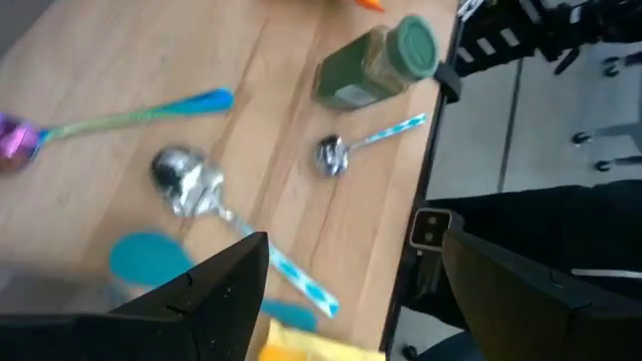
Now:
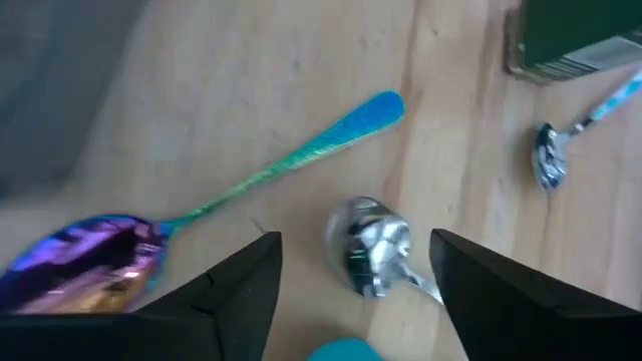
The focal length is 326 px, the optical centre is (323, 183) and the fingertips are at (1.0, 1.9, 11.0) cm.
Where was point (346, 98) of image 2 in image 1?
[194, 86]
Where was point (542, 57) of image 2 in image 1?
[328, 92]
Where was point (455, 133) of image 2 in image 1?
[270, 127]
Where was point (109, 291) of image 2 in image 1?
out of view
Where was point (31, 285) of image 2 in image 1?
out of view
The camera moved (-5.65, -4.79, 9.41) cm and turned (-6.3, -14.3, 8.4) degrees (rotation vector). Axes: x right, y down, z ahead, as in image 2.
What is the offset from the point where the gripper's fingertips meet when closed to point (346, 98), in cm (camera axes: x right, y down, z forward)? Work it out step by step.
Match in image 1: (194, 86)
Lens distortion: small
Without the rotation = (194, 86) rotated by (6.3, 14.3, -8.4) degrees = (264, 68)
Parallax in x = 264 − 346 = -82 px
Pixels from centre = 264 − 323 = -59 px
Depth = (focal length × move right − pixels from centre × move ahead) ÷ parallax = (326 × (-5.65) − (-59) × 9.41) ÷ (-82) = (-1841.9 − (-555.19)) ÷ (-82) = -1286.71 ÷ (-82) = 15.7 cm
Right of the camera = (x − centre x) × depth ÷ focal length = (346 − 323) × 15.7 ÷ 326 = 1.1 cm
Down from the camera = (y − centre y) × depth ÷ focal length = (98 − 183) × 15.7 ÷ 326 = -4.1 cm
Offset = (right, down, depth) − fingertips = (1.1, -4.1, 15.7) − (1.0, 1.9, 11.0) = (0.1, -6.0, 4.7) cm
Between the fingers? no
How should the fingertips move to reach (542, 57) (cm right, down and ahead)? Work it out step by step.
Match in image 1: (328, 92)
Lens distortion: small
Without the rotation = (328, 92) rotated by (6.3, 14.3, -8.4) degrees = (396, 42)
Parallax in x = 396 − 542 = -146 px
Pixels from centre = 396 − 323 = 73 px
Depth = (focal length × move right − pixels from centre × move ahead) ÷ parallax = (326 × (-5.65) − 73 × 9.41) ÷ (-146) = (-1841.9 − 686.93) ÷ (-146) = -2528.83 ÷ (-146) = 17.3 cm
Right of the camera ≈ 11.8 cm
Down from the camera ≈ -6.8 cm
Offset = (right, down, depth) − fingertips = (11.8, -6.8, 17.3) − (1.0, 1.9, 11.0) = (10.8, -8.7, 6.3) cm
Between the fingers? no
